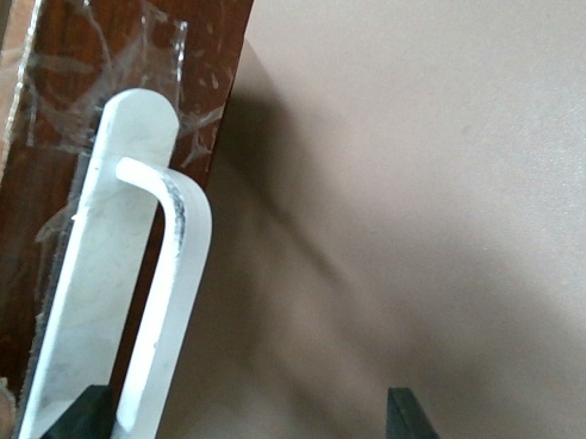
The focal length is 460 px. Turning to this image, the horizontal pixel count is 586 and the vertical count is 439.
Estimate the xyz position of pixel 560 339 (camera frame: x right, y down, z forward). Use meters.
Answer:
(0.129, 0.058, 0.224)

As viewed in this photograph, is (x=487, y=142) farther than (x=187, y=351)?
No

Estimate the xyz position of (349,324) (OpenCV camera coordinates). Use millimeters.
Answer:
(34, 63, 277)

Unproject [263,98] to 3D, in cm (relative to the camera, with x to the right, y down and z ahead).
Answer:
(-2.0, -8.1, 30.8)

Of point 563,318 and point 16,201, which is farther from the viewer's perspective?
point 563,318

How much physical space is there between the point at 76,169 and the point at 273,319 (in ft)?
0.576

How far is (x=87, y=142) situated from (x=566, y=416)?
24.2 cm

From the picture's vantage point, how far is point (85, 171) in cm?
15.9

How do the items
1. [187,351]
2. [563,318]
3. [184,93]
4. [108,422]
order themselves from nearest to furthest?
[108,422], [184,93], [563,318], [187,351]

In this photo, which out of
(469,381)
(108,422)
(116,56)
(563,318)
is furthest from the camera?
(469,381)

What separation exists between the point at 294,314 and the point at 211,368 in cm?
7.7

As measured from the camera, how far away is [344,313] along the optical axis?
0.913 ft

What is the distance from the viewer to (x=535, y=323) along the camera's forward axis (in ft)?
0.754

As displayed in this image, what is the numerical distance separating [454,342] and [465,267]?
0.041m

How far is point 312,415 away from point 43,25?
247 mm

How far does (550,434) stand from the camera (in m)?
0.223

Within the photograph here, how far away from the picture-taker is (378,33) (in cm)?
27.5

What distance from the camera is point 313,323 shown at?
28.7 cm

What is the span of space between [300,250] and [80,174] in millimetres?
160

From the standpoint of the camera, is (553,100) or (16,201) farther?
(553,100)

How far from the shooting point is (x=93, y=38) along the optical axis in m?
0.153

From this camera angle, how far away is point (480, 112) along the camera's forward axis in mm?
248

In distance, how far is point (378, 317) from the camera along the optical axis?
0.269 m
